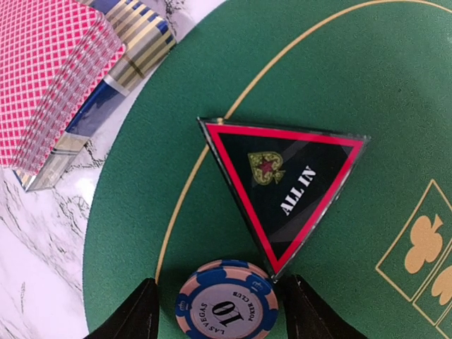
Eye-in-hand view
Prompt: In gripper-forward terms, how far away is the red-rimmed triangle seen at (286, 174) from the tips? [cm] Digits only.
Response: 1.3

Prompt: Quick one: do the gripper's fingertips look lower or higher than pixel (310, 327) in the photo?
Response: higher

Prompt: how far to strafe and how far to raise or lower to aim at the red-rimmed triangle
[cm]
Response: 2.2 to the right; 4.9 up

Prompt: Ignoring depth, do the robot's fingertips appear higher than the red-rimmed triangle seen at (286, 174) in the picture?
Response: no

